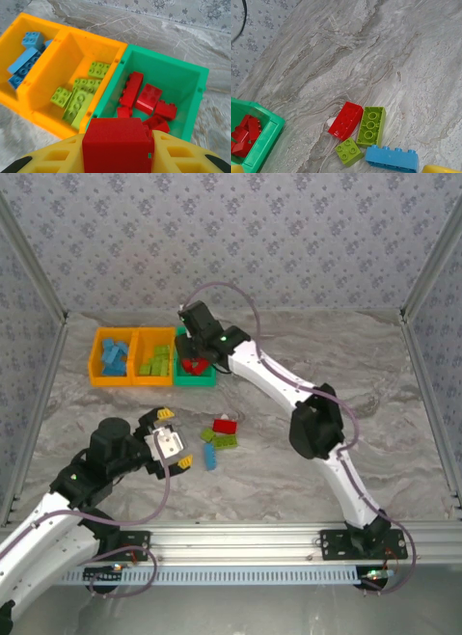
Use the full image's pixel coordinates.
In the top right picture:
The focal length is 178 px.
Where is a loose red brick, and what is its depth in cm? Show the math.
Location: (346, 120)
Edge pixels: (335, 137), (357, 104)
Size in the image = √((357 - 335)² + (137 - 104)²) = 40 px
True size ≈ 6.6 cm
Depth = focal length · true size / size in the image = 178 · 6.6 / 40 = 29.4 cm
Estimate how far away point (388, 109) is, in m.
0.293
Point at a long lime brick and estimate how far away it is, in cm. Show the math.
Location: (371, 126)
Edge pixels: (360, 123), (383, 129)
Size in the image = √((383 - 360)² + (129 - 123)²) = 24 px
True size ≈ 3.5 cm
Depth = focal length · true size / size in the image = 178 · 3.5 / 24 = 26.0 cm
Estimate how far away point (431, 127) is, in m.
0.249
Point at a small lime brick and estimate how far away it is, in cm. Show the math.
Location: (349, 151)
Edge pixels: (342, 142), (355, 162)
Size in the image = √((355 - 342)² + (162 - 142)²) = 24 px
True size ≈ 3.5 cm
Depth = focal length · true size / size in the image = 178 · 3.5 / 24 = 26.0 cm
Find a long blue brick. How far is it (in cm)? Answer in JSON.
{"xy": [392, 158], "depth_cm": 22.1}
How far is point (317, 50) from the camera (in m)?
0.480
